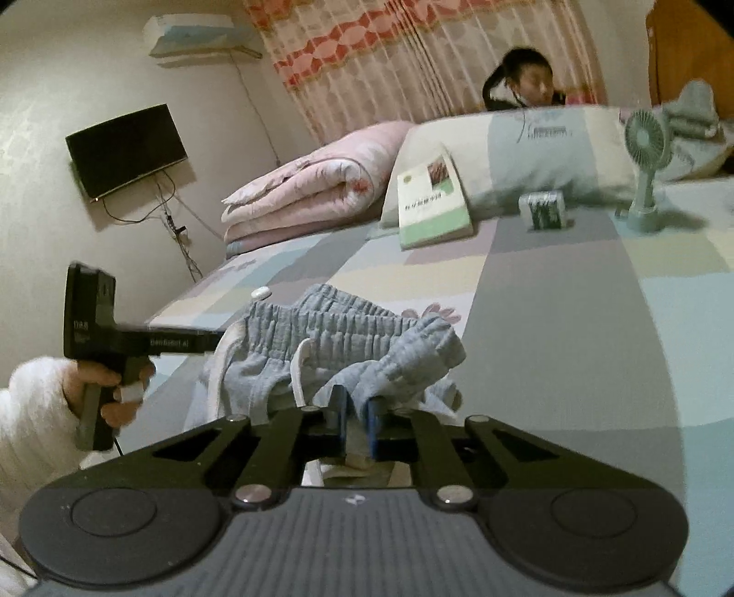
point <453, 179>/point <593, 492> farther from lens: Point <453, 179>.
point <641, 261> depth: 14 inches.
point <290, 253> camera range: 44 inches.
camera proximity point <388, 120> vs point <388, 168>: Point <388, 168>.
